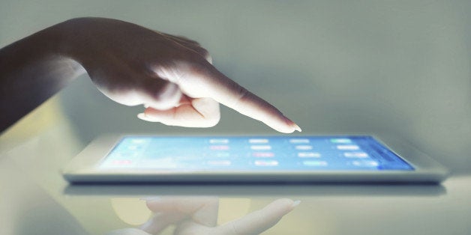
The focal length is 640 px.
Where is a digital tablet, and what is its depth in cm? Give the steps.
Pixel: (252, 159)
Endpoints: (75, 159), (444, 168)
Size in the image = sqrt((444 - 75)^2 + (168 - 159)^2) = 369 px
Real size ≈ 23.7 cm
Distance = focal length * real size / size in the image = 640 * 23.7 / 369 = 41.1 cm
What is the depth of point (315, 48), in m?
0.510
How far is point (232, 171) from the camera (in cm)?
39.1
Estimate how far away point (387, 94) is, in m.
0.515
